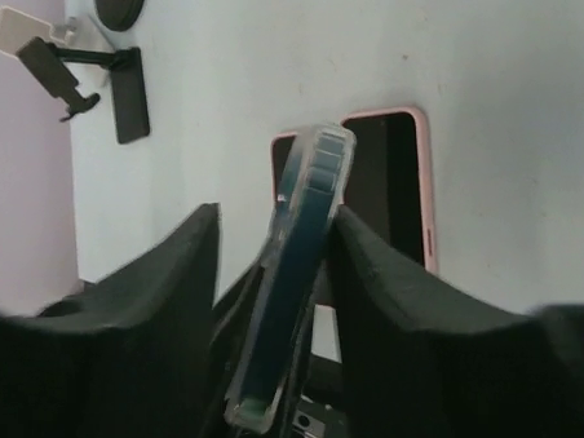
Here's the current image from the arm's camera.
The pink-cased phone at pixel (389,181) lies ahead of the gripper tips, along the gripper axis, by 5.8 in.
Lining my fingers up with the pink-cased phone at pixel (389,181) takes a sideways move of 3.4 in right.
